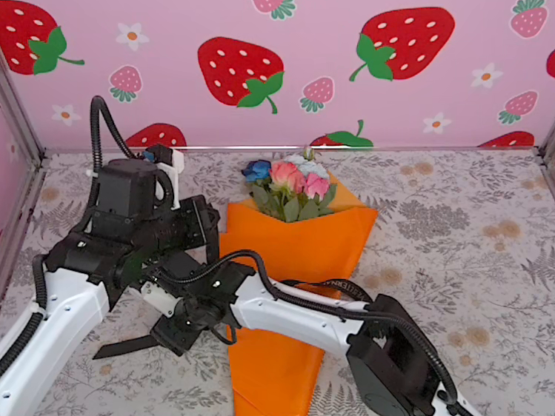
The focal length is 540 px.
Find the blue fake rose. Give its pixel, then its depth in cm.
(256, 170), 113.9 cm
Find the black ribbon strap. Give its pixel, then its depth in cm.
(151, 343), 94.7 cm
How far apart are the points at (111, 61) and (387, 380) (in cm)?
83.7
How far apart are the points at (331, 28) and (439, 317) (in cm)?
58.4
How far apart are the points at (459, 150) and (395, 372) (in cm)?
78.6
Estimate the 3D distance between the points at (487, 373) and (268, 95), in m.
0.692
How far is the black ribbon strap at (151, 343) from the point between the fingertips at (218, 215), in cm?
29.6
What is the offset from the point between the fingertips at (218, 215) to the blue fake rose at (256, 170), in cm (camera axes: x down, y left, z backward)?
-8.6, -5.2, -33.1
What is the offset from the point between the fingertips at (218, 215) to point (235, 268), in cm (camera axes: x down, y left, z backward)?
7.2, -2.9, 6.4
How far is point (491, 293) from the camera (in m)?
1.012
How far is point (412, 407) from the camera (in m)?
0.608
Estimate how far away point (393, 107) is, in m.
1.194
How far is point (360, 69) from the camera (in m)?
1.123
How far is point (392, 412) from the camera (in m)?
0.619
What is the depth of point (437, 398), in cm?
62.7
